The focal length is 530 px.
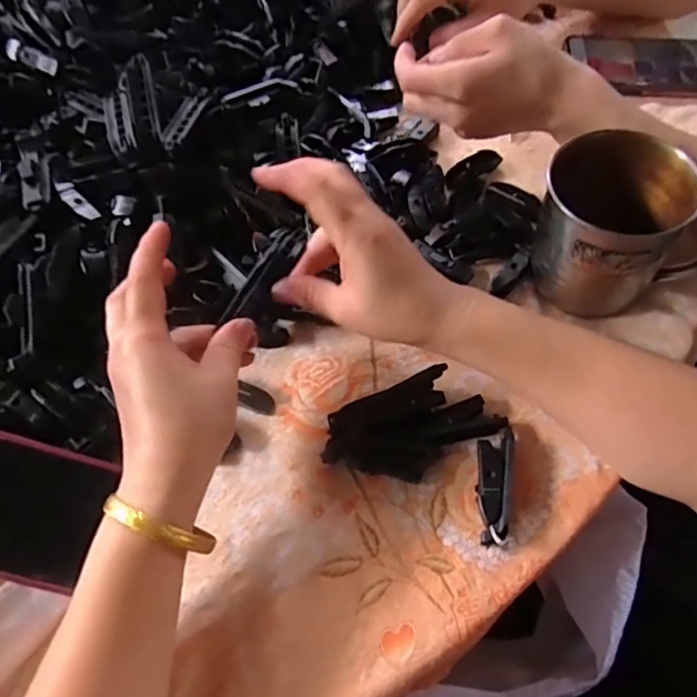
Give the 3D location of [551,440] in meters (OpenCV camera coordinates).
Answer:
(0.135, 0.061, 0.338)

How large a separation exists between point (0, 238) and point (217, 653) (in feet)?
1.00

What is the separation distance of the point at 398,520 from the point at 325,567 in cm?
5.2

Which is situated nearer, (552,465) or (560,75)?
(552,465)

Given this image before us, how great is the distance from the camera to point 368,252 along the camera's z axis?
30.4cm

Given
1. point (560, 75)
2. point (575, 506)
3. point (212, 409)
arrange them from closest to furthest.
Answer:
point (212, 409) → point (575, 506) → point (560, 75)

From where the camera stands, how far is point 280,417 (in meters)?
0.37

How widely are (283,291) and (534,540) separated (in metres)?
0.22

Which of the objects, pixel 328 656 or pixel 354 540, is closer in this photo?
pixel 328 656

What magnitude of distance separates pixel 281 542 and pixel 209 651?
6.9 cm

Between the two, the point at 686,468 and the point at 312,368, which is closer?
the point at 686,468

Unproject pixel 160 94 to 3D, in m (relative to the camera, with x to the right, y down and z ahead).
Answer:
(-0.134, -0.184, 0.412)

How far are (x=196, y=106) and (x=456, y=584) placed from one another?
38.2cm

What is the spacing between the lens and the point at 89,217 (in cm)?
38.5

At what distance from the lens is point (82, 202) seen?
1.271 ft

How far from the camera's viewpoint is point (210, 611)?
1.029 feet

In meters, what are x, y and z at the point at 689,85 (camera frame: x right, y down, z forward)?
(0.307, -0.235, 0.463)

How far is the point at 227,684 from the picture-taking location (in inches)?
11.70

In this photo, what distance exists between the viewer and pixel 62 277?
37.1 centimetres

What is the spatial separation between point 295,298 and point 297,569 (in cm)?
16.5

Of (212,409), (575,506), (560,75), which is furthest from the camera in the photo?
(560,75)

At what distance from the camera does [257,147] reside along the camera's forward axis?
0.43m

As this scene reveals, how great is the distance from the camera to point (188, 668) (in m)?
0.30
